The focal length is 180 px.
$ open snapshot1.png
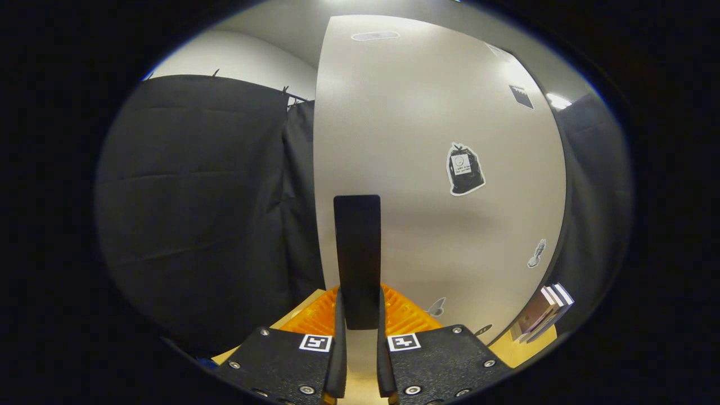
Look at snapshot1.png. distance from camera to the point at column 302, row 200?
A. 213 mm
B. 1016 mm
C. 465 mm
B.
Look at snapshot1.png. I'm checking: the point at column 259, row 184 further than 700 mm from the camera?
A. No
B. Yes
B.
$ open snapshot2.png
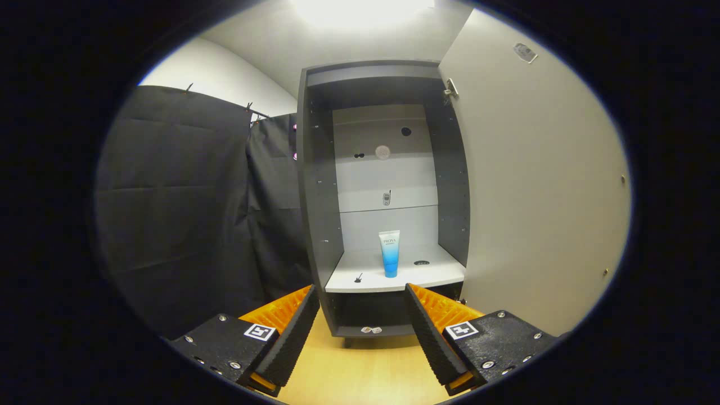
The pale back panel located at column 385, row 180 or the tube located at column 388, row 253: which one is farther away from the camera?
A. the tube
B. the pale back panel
B.
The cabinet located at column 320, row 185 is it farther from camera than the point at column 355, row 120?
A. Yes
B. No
B.
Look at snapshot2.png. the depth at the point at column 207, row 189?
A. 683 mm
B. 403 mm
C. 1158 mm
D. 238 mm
A.
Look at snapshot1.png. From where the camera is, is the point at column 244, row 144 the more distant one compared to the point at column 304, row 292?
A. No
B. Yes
A.
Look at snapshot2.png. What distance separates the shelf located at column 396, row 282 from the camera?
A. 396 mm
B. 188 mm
A.
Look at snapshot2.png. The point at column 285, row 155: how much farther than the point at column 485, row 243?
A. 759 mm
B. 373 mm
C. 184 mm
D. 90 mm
A.
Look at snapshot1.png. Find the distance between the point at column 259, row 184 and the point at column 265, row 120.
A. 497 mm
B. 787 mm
A.
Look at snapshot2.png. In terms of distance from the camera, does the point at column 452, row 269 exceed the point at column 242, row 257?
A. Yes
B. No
B.
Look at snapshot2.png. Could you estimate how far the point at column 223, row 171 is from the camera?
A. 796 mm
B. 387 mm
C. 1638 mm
A.
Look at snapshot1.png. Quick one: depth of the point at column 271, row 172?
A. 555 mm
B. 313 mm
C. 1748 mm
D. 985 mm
D.
